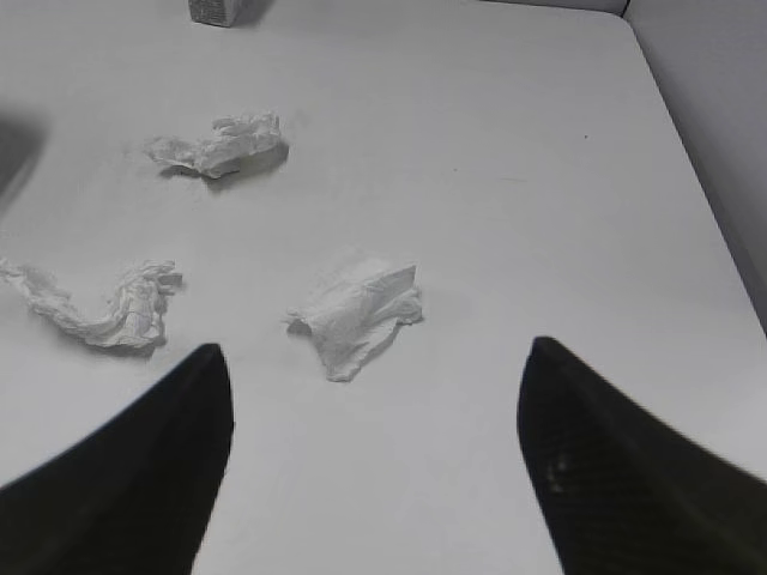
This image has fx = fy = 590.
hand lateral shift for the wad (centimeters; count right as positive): -1.0
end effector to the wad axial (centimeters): 21.9
